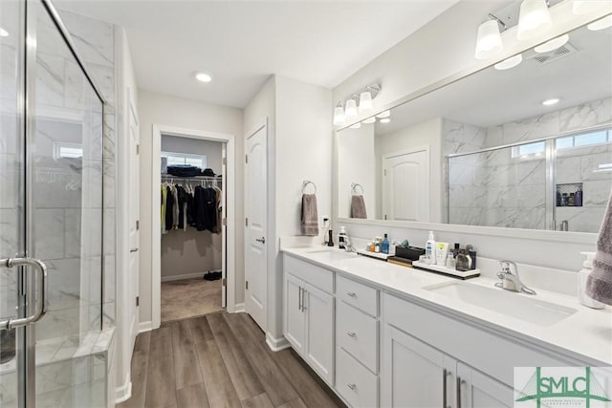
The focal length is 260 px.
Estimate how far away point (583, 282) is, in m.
1.011
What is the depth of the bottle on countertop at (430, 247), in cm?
161.0
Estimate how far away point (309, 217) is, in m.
2.396
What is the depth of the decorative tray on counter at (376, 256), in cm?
198.0
